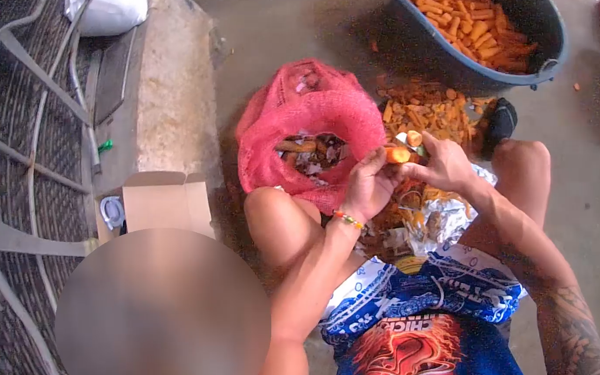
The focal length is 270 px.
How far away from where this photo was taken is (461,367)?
0.262 m

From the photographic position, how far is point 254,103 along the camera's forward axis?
77.6 cm

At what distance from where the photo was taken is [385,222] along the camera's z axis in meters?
0.793

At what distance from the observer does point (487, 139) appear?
2.461ft

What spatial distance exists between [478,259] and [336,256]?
0.270 meters

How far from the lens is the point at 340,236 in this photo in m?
0.440

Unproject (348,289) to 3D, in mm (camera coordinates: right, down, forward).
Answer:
(86, 194, 473)

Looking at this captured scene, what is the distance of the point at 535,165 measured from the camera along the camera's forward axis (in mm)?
329

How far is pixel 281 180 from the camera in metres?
0.781

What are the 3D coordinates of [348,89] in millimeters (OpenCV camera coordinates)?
(130, -276, 709)

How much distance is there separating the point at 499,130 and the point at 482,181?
0.563 metres

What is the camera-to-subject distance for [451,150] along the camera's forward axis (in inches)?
16.02

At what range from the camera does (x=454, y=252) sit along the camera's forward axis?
1.550ft

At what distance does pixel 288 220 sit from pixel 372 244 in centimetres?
44.6

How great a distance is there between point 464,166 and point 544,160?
0.536ft

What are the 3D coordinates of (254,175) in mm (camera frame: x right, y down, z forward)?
(-137, -36, 787)
